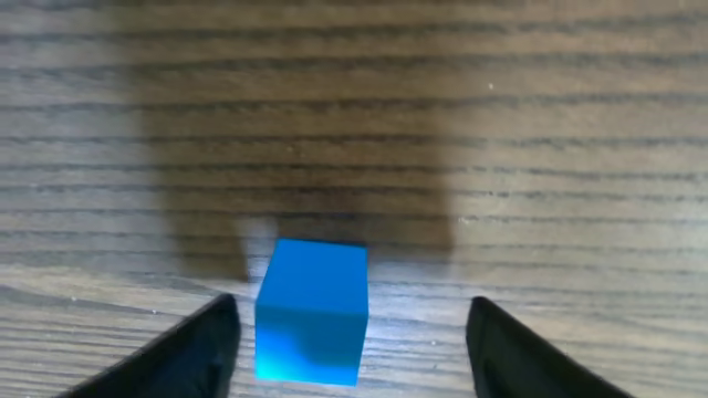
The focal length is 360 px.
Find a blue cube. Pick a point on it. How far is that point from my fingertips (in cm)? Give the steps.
Where the fingertips would meet: pixel (353, 314), depth ≈ 9.9 cm
Blue cube: pixel (313, 296), depth ≈ 8.5 cm
Ahead = object depth - fingertip depth = 8.5 - 9.9 = -1.4 cm
Right of the fingertips ≈ -0.9 cm
Down from the fingertips ≈ -0.8 cm
Total distance = √(ahead² + right² + down²) = √((-1.4)² + (-0.9)² + (-0.8)²) = 1.8 cm
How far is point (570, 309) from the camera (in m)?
0.12
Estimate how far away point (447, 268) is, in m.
0.11
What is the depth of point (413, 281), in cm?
11.5
